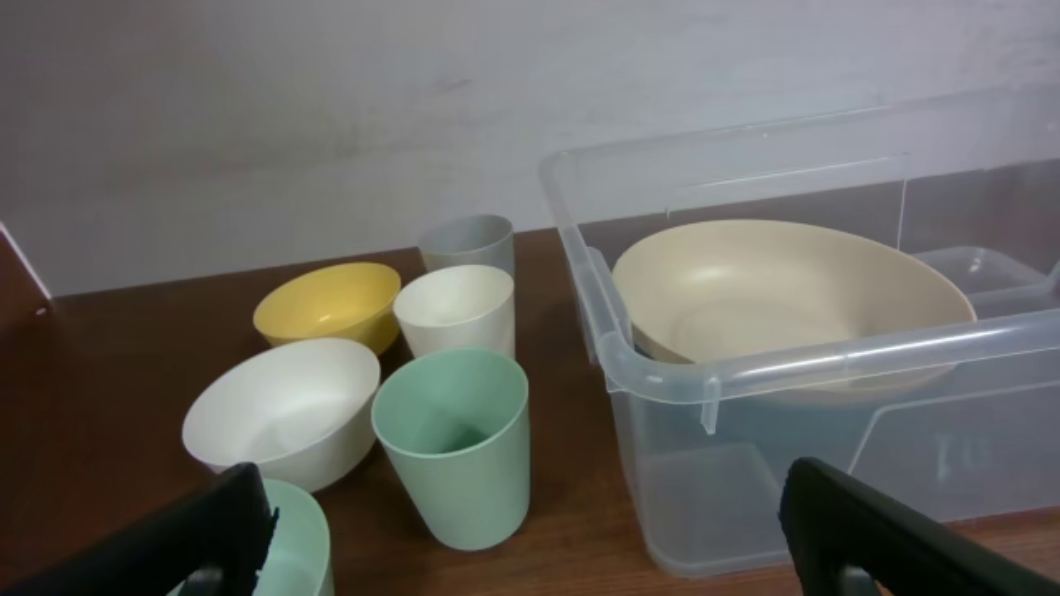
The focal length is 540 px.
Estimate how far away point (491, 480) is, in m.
0.238
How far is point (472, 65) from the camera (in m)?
0.528
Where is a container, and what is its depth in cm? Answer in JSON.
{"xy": [925, 176], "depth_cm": 42.2}
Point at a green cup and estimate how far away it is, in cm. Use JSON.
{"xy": [451, 411], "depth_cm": 29.6}
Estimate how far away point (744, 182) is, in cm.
41.4
